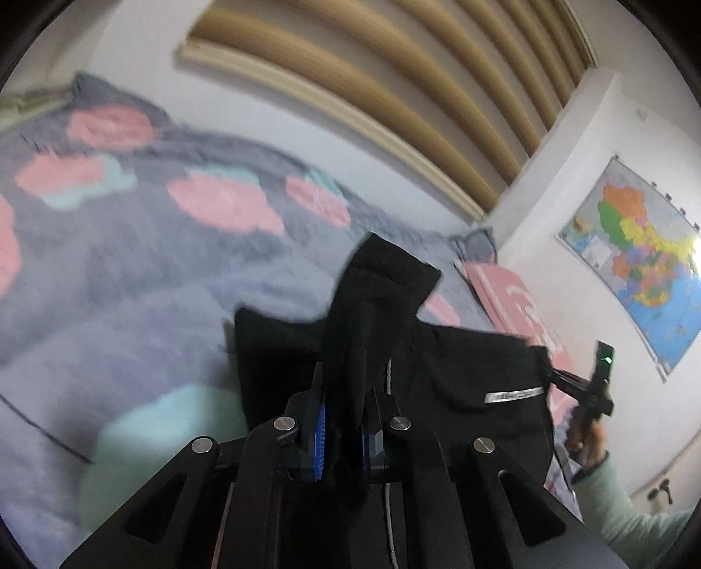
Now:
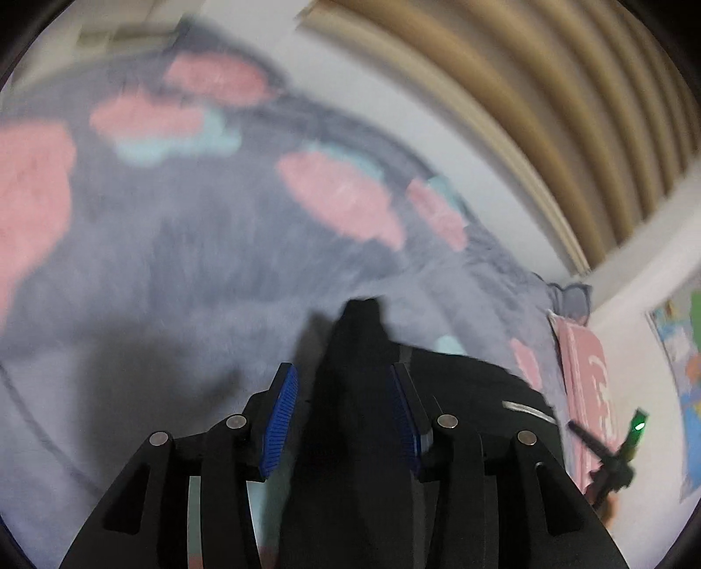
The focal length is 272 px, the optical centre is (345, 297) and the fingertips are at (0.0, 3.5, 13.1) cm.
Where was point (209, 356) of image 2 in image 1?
[139, 330]
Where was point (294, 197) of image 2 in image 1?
[184, 211]
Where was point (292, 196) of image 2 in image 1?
[182, 211]
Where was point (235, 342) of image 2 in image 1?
[155, 316]
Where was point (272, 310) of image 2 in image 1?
[178, 292]
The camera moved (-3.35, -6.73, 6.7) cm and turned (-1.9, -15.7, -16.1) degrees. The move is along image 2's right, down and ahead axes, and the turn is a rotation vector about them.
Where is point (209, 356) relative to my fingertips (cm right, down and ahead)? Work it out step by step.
In image 1: (139, 330)
Lens distortion: too large to triangulate
Estimated depth: about 17.6 cm
Right of the camera: about -9.9 cm
Down from the camera: about 4.3 cm
From the fingertips = (right, down, depth) - fingertips = (-9.9, 4.3, 17.6) - (0.0, 3.5, 13.1) = (-9.9, 0.8, 4.5) cm
If I closed now, would that point be between the fingertips? no
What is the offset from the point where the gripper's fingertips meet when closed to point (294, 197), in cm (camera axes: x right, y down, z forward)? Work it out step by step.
In image 1: (184, 211)
Lens distortion: too large to triangulate
Estimated depth: about 33.0 cm
Right of the camera: about -6.5 cm
Down from the camera: about -13.0 cm
From the fingertips = (right, down, depth) - fingertips = (-6.5, -13.0, 33.0) - (0.0, 3.5, 13.1) = (-6.5, -16.5, 19.9) cm
If I closed now, would that point be between the fingertips? no
